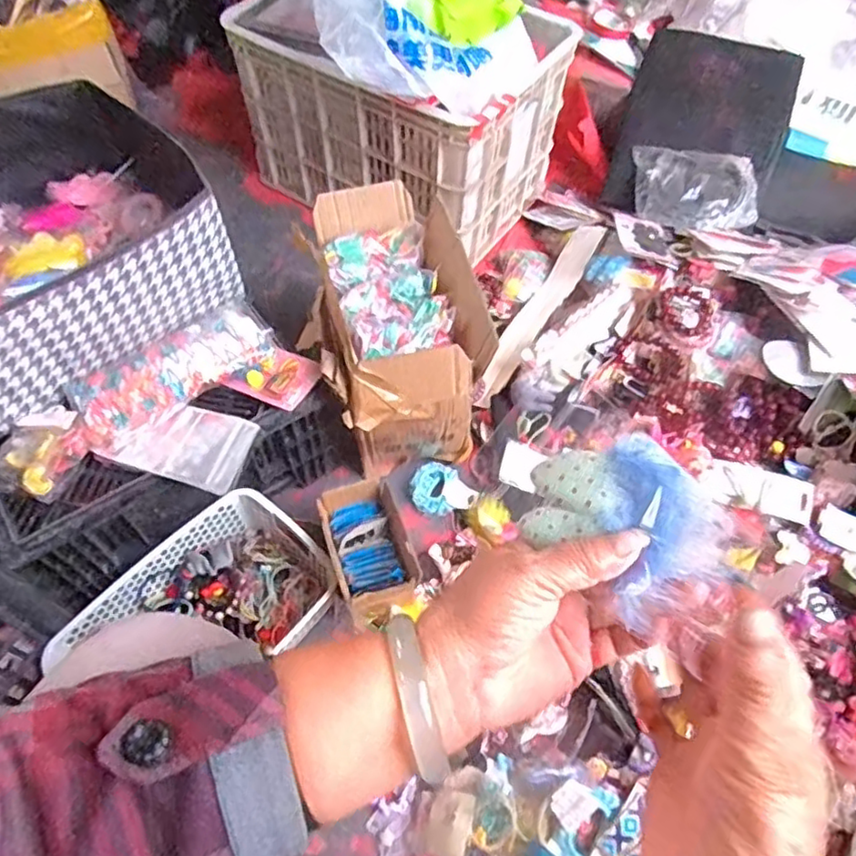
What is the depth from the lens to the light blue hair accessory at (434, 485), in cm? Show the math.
Edges: (433, 461), (434, 517)
Actual size across the view ≈ 7.9 cm
Size in pixels = √((434 - 433)² + (517 - 461)²) = 56 px
Focal length ≈ 640 px
Distance from the camera = focal length × actual size / size in pixels = 640 × 7.9 / 56 = 90.3 cm
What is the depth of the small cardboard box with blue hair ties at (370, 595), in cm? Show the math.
Edges: (331, 489), (382, 620)
Actual size across the view ≈ 17.2 cm
Size in pixels = √((382 - 331)² + (620 - 489)²) = 141 px
Distance from the camera = focal length × actual size / size in pixels = 640 × 17.2 / 141 = 78.1 cm
